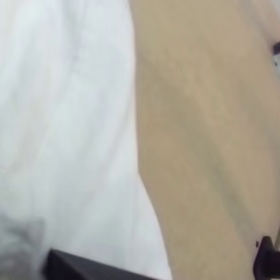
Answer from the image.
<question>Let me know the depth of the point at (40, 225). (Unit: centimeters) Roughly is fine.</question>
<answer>11 cm.</answer>
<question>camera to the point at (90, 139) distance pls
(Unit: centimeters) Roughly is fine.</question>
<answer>I'd say 14 cm.</answer>
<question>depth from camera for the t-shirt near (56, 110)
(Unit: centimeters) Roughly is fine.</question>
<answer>That's 13 cm.</answer>
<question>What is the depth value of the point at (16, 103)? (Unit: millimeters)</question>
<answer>Somewhere near 122 mm.</answer>
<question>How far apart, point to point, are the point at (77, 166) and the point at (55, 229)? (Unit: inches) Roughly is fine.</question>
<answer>That's roughly 1 in.</answer>
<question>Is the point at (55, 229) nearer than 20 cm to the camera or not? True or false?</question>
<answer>True.</answer>
